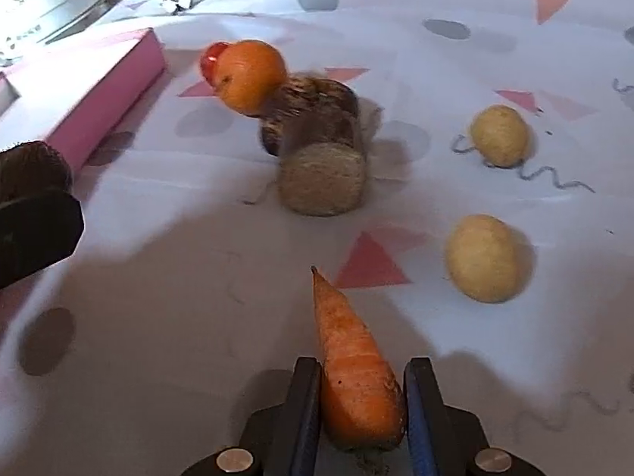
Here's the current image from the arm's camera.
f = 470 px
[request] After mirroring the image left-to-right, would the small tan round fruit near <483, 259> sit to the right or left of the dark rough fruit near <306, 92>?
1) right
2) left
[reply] 2
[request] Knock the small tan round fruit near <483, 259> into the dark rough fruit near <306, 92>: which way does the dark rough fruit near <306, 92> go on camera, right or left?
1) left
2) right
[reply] 1
